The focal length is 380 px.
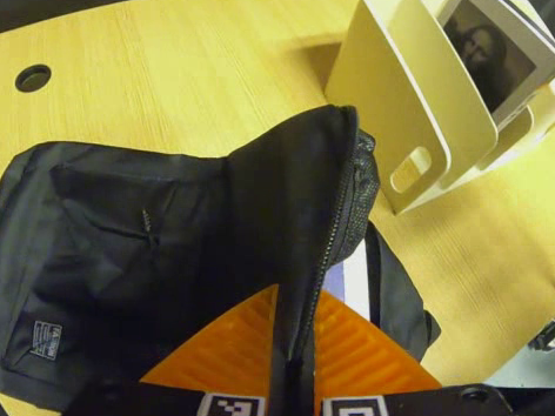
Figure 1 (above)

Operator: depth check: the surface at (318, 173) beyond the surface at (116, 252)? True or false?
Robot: False.
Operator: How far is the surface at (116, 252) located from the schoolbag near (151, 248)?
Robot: 3.1 centimeters.
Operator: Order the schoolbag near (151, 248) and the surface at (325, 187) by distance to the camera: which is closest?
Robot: The surface at (325, 187).
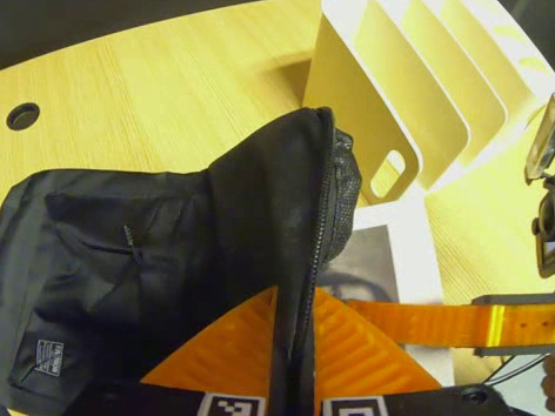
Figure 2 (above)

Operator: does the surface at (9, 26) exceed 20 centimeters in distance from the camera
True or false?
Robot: True.
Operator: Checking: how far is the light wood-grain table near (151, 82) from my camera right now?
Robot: 49.3 centimeters.
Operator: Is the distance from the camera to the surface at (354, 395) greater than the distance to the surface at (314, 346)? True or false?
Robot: False.
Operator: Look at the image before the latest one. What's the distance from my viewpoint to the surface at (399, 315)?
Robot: 30.9 centimeters.
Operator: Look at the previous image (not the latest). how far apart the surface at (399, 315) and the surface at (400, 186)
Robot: 18.4 centimeters.
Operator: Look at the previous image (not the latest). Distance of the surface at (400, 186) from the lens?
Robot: 42.5 centimeters.
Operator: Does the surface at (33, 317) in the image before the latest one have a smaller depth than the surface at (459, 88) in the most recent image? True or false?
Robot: True.
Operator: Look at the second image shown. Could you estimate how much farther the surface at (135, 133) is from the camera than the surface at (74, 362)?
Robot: 20.6 centimeters.
